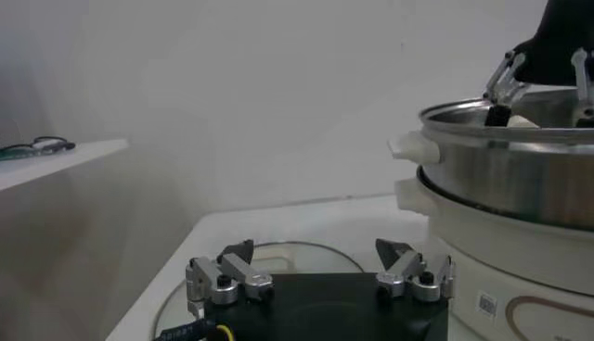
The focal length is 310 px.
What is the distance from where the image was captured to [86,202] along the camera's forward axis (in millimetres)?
741

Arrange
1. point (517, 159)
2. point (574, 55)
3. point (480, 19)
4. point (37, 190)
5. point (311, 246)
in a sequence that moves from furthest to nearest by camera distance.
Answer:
point (37, 190), point (480, 19), point (311, 246), point (574, 55), point (517, 159)

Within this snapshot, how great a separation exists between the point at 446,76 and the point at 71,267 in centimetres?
102.5

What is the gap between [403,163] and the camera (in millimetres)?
692

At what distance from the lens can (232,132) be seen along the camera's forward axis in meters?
0.683

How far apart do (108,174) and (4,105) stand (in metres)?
0.267

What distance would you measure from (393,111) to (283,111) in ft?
0.780

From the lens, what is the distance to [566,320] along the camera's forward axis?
0.240 m

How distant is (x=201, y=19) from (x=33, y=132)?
1.565ft

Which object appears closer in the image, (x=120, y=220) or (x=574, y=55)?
(x=574, y=55)

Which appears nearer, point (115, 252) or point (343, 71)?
point (343, 71)

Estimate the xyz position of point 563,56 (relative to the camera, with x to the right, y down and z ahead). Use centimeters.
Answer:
(23.8, -10.6, 27.3)

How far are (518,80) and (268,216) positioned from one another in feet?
1.664

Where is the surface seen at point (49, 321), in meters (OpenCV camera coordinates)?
(-0.698, 0.411, 0.842)

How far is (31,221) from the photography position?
0.757 m

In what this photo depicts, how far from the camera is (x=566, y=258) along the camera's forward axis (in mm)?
229

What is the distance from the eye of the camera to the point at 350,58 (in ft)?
2.073

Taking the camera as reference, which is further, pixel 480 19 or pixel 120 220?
pixel 120 220

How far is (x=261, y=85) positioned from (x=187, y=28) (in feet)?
0.618

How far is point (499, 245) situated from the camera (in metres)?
0.264

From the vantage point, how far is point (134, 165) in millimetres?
712

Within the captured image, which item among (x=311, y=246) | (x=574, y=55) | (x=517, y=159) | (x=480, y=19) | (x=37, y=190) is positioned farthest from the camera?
(x=37, y=190)

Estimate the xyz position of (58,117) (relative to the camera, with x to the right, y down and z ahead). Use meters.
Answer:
(-0.551, -0.128, 0.687)
